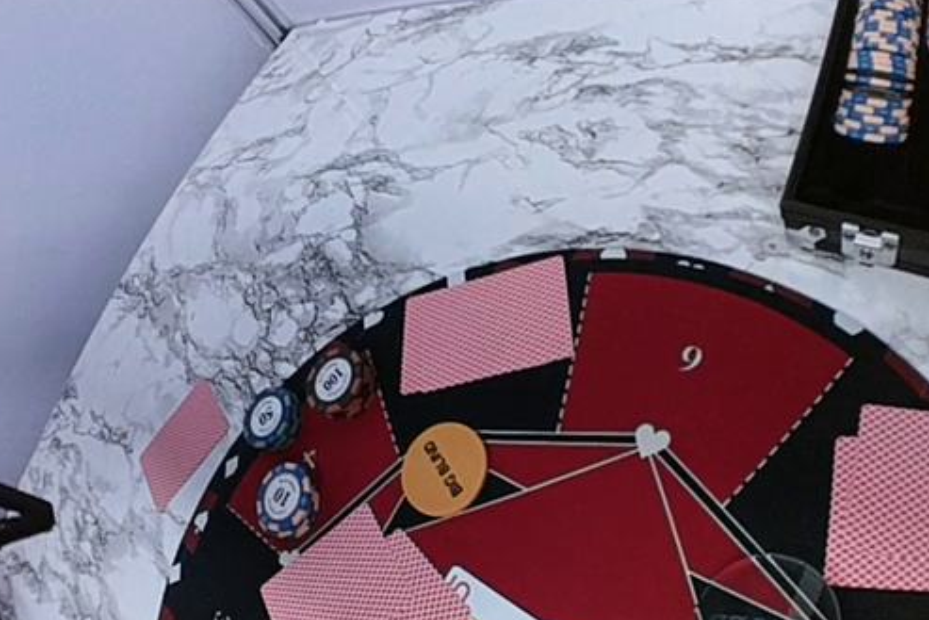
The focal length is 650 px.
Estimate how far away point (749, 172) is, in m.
0.327
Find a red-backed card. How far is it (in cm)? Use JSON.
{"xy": [196, 426], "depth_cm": 43.2}
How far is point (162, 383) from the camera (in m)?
0.474
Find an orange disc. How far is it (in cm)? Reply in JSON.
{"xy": [443, 473], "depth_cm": 32.2}
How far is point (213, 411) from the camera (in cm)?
43.1
